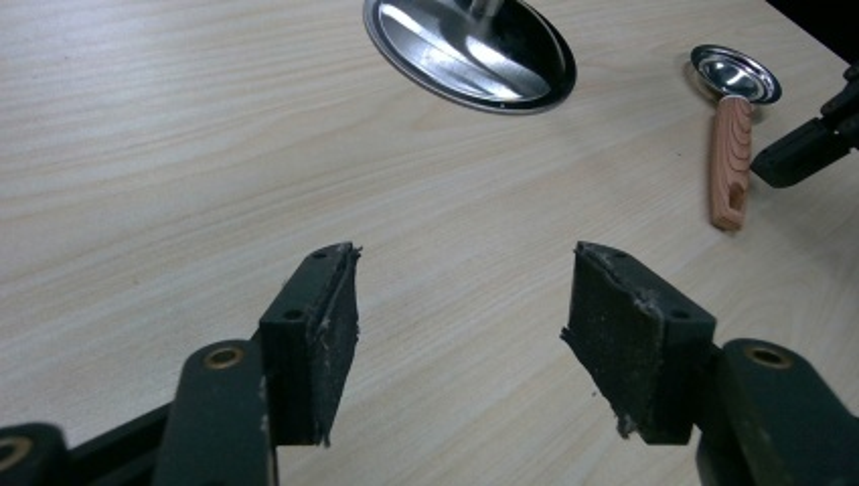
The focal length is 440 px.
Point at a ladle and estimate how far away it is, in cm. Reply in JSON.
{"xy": [734, 75], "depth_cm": 35.2}
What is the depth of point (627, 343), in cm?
7.9
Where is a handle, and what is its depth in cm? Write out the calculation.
Location: (732, 126)
Edges: (711, 161), (747, 164)
Size in pixels = √((747 - 711)² + (164 - 161)²) = 36 px
True size ≈ 2.3 cm
Distance = focal length × true size / size in pixels = 440 × 2.3 / 36 = 28.1 cm
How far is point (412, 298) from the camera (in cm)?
17.9
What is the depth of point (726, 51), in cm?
36.2
